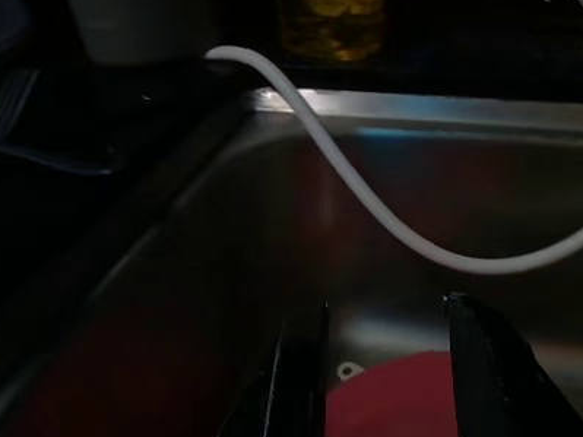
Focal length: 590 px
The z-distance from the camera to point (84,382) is 26 cm.
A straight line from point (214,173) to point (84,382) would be 15 cm long.
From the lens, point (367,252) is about 43 cm away.
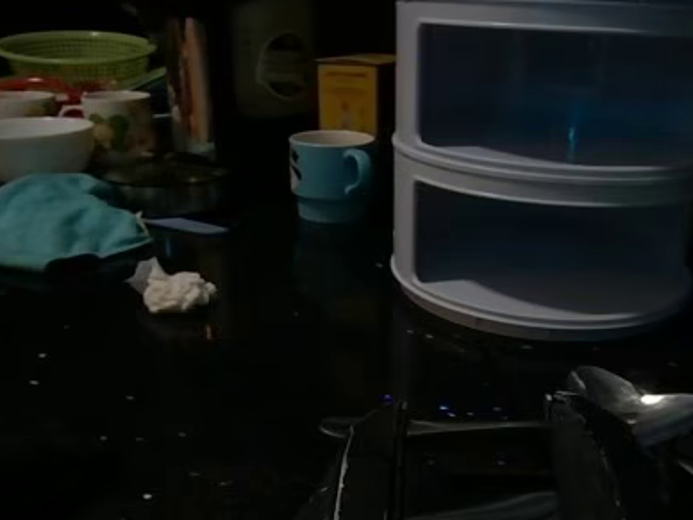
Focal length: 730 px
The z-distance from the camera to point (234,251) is 63 cm.
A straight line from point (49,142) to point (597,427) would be 83 cm long.
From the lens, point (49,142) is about 82 cm away.
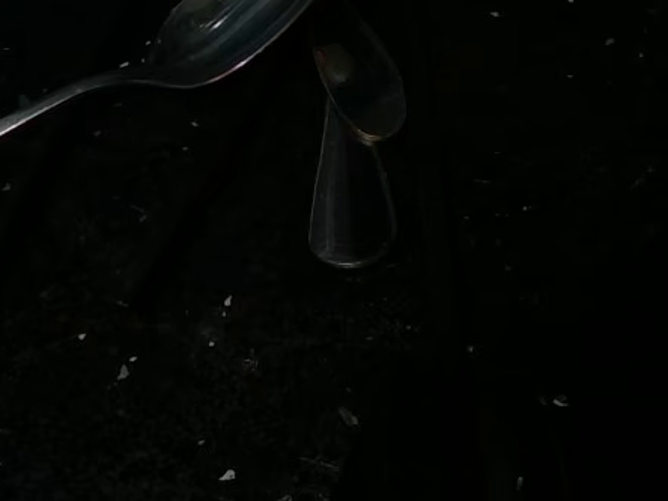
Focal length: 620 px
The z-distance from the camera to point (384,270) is 15 cm.
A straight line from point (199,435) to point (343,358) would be 4 cm long.
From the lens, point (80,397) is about 16 cm away.
